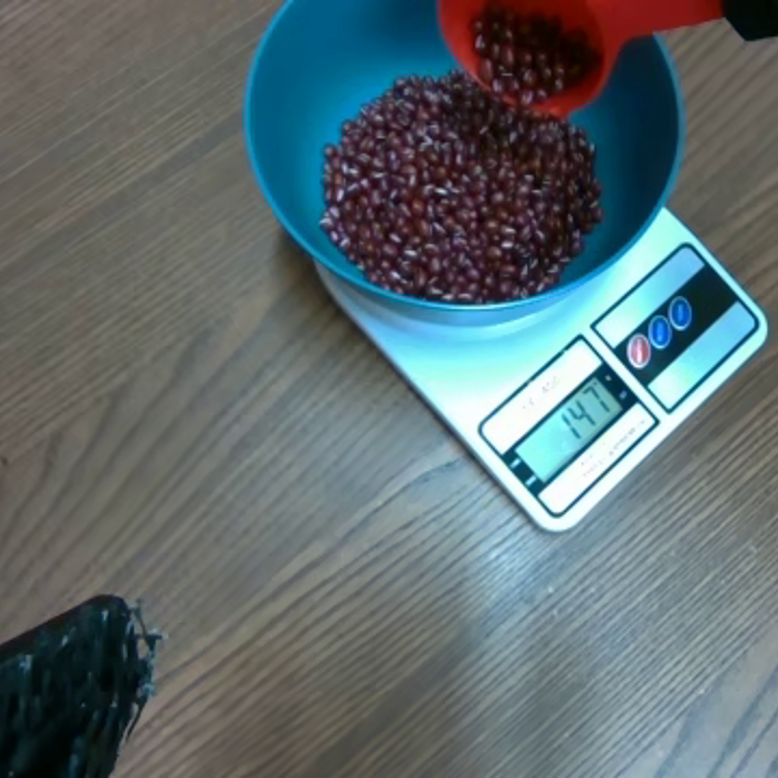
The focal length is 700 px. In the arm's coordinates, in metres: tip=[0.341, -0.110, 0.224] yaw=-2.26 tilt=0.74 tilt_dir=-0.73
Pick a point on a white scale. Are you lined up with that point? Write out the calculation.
White scale: pixel (562, 387)
Spot straight below the gripper: (460, 607)
Error right in the picture ≈ 0.045 m
Error up in the picture ≈ 0.098 m
Picture right, in the arm's axes = (cos(yaw), sin(yaw)) = (cos(-2.26), sin(-2.26)) = (-0.636, -0.772)
Picture up, in the arm's axes = (-sin(yaw), cos(yaw)) = (0.772, -0.636)
Move = error right × picture right + error up × picture up = 0.045 × (-0.636, -0.772) + 0.098 × (0.772, -0.636) = (0.047, -0.097) m
New position = tip + move = (0.341, -0.110) + (0.047, -0.097) = (0.388, -0.207) m
Length of the move = √(0.047² + (-0.097)²) = 0.108 m
Lined up (within 0.02 m)? 0.108 ≥ 0.02, so no
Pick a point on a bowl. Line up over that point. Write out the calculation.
Bowl: pixel (342, 44)
Spot straight below the gripper: (460, 607)
Error right in the picture ≈ -0.056 m
Error up in the picture ≈ 0.234 m
Picture right, in the arm's axes = (cos(yaw), sin(yaw)) = (cos(-2.26), sin(-2.26)) = (-0.636, -0.772)
Picture up, in the arm's axes = (-sin(yaw), cos(yaw)) = (0.772, -0.636)
Move = error right × picture right + error up × picture up = -0.056 × (-0.636, -0.772) + 0.234 × (0.772, -0.636) = (0.216, -0.106) m
New position = tip + move = (0.341, -0.110) + (0.216, -0.106) = (0.557, -0.216) m
Length of the move = √(0.216² + (-0.106)²) = 0.241 m
Lined up before the move (within 0.02 m)? 0.241 ≥ 0.02, so no
